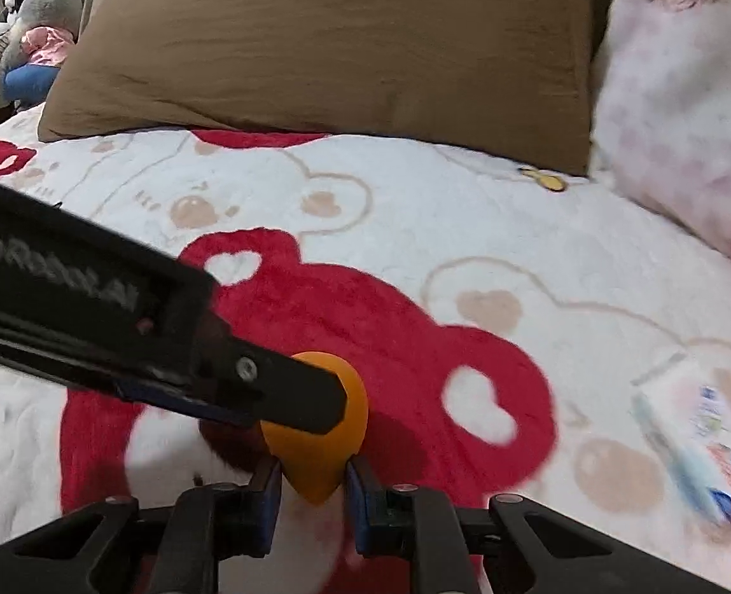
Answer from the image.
The camera's distance to the bear-print blanket at <442, 226> is greater than its distance to the point at <536, 393> by 8.6 centimeters.
The camera is separated from the point at <599, 58> by 31.8 centimeters.
The distance of the bear-print blanket at <442, 226> from the small white packet at <703, 436> is about 19.2 centimeters.
The camera sees the point at <553, 234> at a depth of 28.5 centimeters.
Along the camera's viewing axis, the small white packet at <703, 436> is 16.6 centimeters out.
The point at <207, 111> has a depth from the camera of 41.5 centimeters.
In the depth comparison of the point at <650, 268> and the point at <226, 138>, the closer one is the point at <650, 268>.
